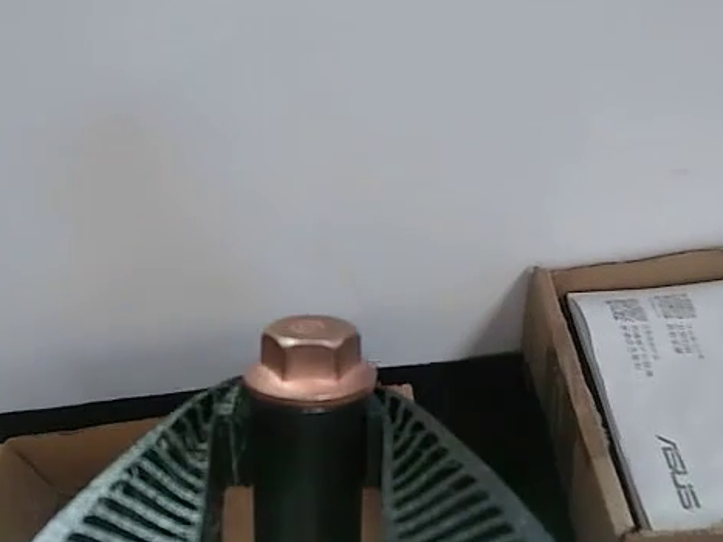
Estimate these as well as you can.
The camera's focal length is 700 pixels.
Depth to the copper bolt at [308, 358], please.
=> 11.7 centimetres
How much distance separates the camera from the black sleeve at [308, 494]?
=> 12.0 centimetres
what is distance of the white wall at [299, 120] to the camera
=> 21.5 centimetres
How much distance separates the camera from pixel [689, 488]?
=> 20.7 centimetres
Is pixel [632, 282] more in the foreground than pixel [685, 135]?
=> no
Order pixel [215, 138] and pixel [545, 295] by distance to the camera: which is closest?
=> pixel [215, 138]
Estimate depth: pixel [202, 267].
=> 25.0 centimetres
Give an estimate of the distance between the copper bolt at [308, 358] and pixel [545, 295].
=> 16.0 centimetres
